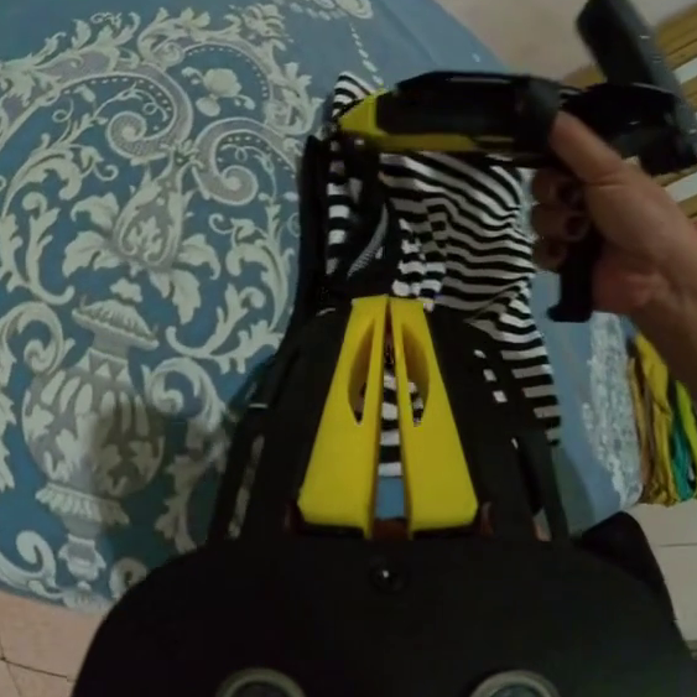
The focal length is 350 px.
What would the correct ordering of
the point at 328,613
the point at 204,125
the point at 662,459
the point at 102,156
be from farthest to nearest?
the point at 662,459 → the point at 204,125 → the point at 102,156 → the point at 328,613

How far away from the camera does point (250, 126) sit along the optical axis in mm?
230

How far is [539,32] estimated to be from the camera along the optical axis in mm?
1509

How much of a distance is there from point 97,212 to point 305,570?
206mm

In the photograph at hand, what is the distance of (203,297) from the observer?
19.1cm

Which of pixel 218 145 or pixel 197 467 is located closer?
pixel 197 467

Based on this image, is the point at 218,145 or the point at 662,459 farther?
the point at 662,459

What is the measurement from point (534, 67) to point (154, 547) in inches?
121.60

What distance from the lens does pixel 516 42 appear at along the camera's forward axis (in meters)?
1.638

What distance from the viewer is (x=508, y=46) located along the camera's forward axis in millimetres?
1684

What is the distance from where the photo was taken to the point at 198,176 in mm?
201

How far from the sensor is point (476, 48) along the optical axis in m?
0.554

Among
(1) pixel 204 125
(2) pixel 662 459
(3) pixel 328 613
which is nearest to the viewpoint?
(3) pixel 328 613

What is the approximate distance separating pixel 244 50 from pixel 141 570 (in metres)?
0.388

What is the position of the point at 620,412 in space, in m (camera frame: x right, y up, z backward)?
(0.524, -0.139, -0.545)

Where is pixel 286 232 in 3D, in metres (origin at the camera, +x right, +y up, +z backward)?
(-0.044, 0.079, -0.231)

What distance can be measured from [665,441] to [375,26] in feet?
3.115

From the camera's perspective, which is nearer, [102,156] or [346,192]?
[102,156]

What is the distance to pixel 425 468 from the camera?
0.234 ft

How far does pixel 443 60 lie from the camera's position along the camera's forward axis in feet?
1.464

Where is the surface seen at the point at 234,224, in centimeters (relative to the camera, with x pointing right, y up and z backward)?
(-7.5, 7.8, -21.0)

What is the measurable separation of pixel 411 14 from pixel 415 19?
0.52 inches

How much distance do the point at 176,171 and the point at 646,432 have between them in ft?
2.981
